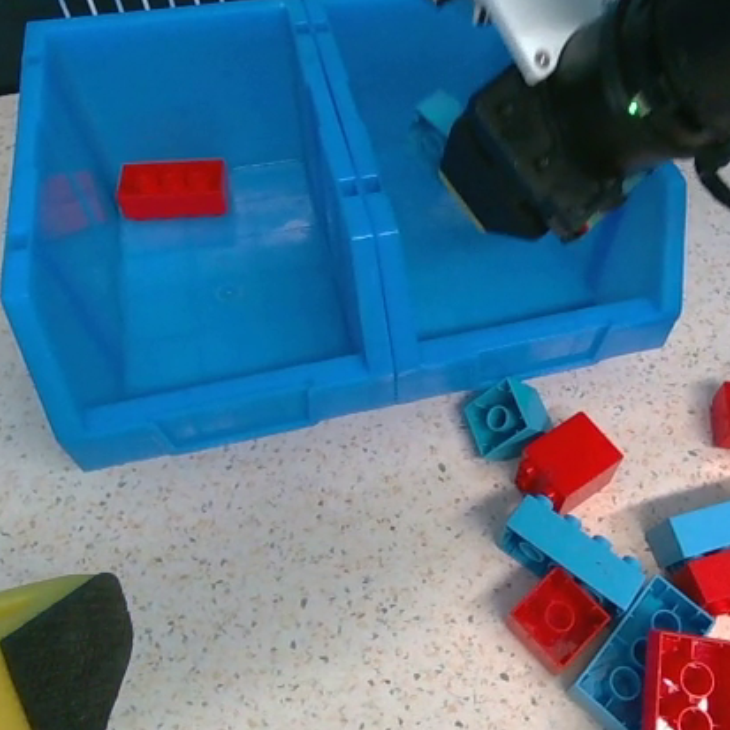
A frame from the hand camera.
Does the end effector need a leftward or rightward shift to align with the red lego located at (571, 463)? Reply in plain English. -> With respect to the fingers, the red lego located at (571, 463) is located on the right.
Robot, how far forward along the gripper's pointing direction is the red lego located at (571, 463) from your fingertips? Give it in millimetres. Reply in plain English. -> Moving straight along its axis, the tool tip reaches the level of the red lego located at (571, 463) after 206 mm.
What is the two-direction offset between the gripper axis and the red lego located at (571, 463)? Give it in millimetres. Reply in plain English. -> Aligning the claw with the red lego located at (571, 463) in the gripper's frame takes 55 mm to the right and 121 mm down.
